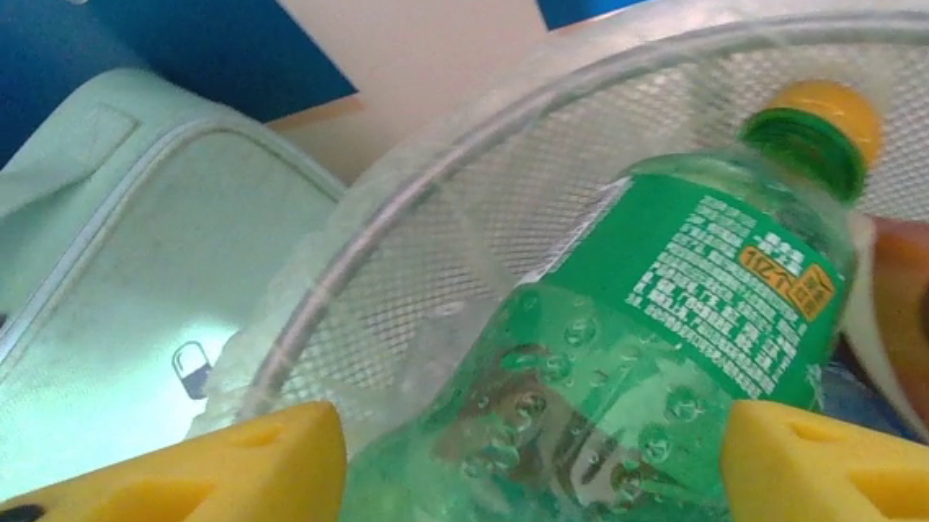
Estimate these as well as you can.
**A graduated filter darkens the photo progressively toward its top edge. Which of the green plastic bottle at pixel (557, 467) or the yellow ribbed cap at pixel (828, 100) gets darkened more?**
the yellow ribbed cap

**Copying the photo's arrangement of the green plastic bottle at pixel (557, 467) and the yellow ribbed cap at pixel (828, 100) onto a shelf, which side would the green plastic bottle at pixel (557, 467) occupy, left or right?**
left

